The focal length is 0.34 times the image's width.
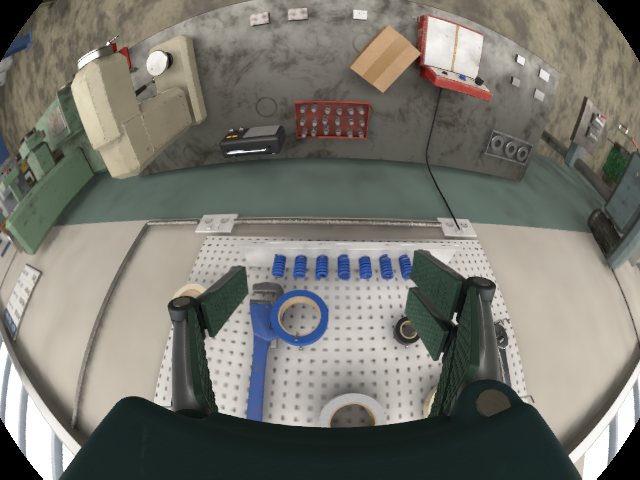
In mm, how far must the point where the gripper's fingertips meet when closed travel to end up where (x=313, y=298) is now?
267

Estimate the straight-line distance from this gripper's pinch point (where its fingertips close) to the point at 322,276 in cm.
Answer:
32.8

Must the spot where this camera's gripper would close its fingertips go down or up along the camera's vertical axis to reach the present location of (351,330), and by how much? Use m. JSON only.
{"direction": "down", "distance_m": 0.159}

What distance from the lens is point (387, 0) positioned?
425 millimetres

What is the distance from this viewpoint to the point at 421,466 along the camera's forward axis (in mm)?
21

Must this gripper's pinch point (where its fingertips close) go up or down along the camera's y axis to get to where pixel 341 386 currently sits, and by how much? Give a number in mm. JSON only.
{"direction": "down", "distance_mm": 251}

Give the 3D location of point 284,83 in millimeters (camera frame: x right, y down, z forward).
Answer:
(-141, -622, 716)

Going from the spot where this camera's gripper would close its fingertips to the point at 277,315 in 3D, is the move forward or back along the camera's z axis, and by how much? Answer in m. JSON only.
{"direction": "forward", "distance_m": 0.233}

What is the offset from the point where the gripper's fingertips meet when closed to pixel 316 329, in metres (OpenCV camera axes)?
(-0.013, 0.128, 0.215)

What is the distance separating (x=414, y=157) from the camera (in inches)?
37.03

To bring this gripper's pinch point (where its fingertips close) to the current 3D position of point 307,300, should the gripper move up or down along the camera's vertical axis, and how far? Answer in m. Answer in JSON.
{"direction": "down", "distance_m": 0.083}

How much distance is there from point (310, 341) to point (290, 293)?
10.7 centimetres

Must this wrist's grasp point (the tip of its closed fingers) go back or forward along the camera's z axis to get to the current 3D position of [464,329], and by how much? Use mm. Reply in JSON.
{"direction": "back", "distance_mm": 96}

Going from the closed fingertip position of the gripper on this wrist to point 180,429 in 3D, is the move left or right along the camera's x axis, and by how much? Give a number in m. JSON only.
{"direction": "left", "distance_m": 0.035}

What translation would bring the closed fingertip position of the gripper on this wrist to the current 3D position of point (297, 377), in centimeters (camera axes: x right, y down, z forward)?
(-5.2, 23.8, 21.1)

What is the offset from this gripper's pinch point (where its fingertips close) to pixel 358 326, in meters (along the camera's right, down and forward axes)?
(0.078, 0.152, 0.284)

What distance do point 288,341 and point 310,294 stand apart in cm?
10.5

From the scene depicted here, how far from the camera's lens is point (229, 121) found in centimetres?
83.3

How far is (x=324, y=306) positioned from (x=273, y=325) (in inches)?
4.14

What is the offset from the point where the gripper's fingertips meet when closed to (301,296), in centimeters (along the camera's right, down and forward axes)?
(-4.4, 7.4, 25.8)
